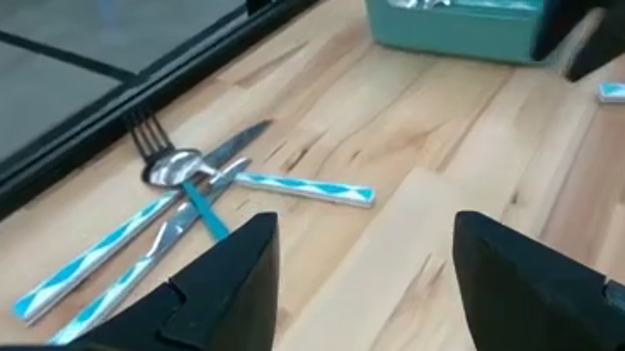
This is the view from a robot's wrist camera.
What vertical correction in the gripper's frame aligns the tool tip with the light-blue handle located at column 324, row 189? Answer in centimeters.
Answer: Down by 10.5 cm.
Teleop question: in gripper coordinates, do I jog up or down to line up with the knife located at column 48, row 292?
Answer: Down.
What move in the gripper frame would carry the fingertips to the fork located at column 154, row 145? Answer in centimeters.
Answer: Left by 14.0 cm; down by 9.7 cm; forward by 31.3 cm.
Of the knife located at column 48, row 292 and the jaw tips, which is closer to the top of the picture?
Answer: The jaw tips.
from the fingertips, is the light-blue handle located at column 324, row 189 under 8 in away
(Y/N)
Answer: N.
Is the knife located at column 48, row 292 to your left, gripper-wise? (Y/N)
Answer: Y.
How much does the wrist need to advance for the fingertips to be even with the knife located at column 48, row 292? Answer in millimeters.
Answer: About 175 mm.
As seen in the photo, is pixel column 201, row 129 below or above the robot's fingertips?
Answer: Above.
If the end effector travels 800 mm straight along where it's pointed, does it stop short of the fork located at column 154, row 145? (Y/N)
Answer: N.
